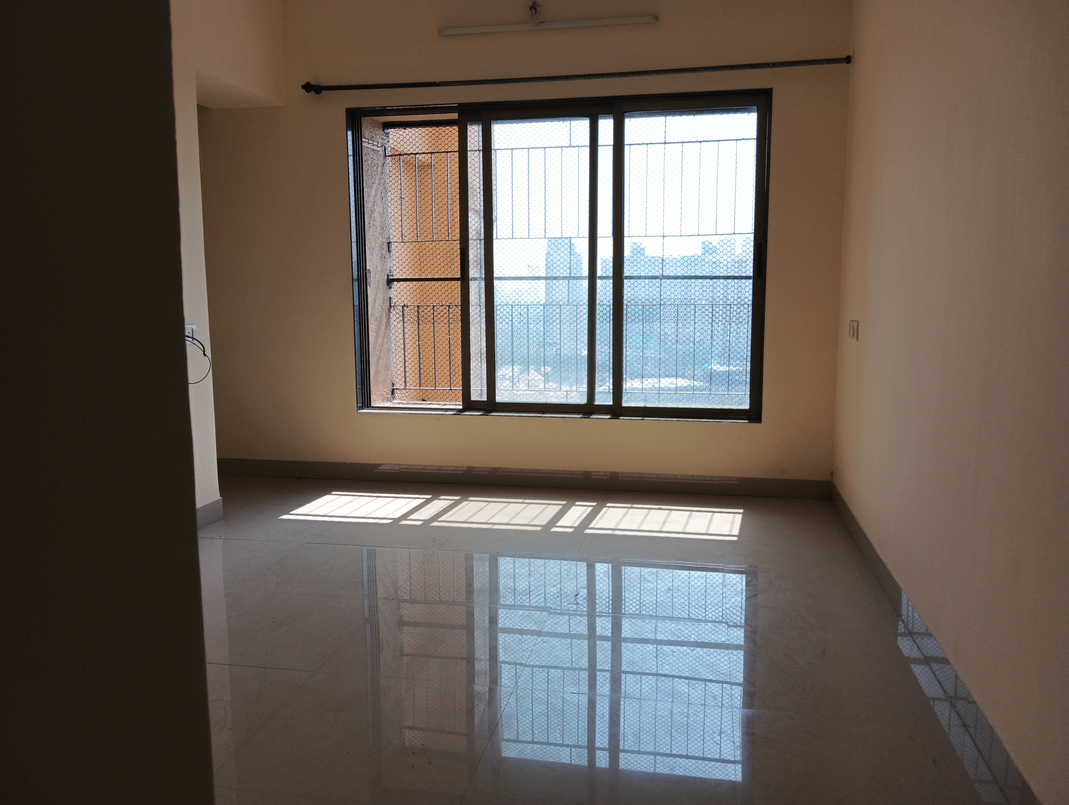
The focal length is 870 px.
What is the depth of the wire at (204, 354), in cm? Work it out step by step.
Edges: (192, 334), (197, 383)
Physical span: about 22.6 cm
Span in pixels = sqrt((197 - 192)^2 + (383 - 334)^2) = 49 px
Depth = focal length * physical span / span in pixels = 870 * 22.6 / 49 = 401.3 cm
